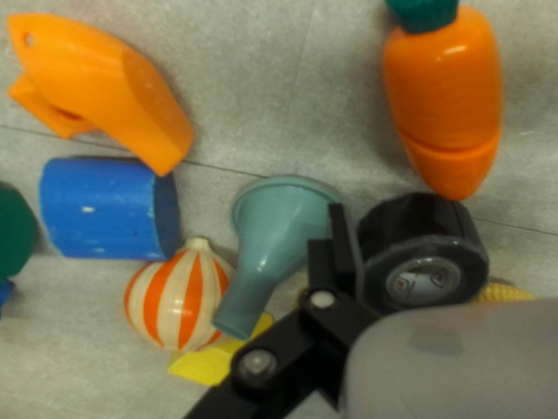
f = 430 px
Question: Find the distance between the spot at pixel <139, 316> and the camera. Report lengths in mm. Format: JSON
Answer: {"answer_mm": 176}

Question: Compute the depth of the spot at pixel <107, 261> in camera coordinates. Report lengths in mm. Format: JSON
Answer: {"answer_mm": 221}

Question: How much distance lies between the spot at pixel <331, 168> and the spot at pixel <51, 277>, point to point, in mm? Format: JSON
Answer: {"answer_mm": 160}

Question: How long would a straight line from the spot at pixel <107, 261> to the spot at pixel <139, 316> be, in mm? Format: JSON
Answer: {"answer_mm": 56}

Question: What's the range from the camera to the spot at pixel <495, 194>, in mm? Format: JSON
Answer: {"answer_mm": 179}

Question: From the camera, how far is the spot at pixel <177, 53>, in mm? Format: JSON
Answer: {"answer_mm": 147}

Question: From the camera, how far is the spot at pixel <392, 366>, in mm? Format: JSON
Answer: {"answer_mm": 71}

